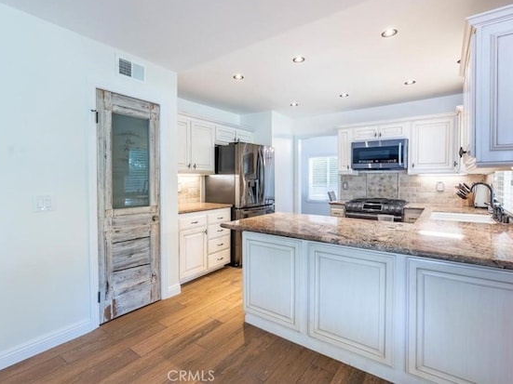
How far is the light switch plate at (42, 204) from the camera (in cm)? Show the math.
Edges: (34, 203), (53, 203)
Actual size ≈ 14.6 cm
Apparent size = 53 − 34 = 19 px
Focal length ≈ 270 px
Depth = focal length × actual size ÷ apparent size = 270 × 14.6 ÷ 19 = 207.5 cm
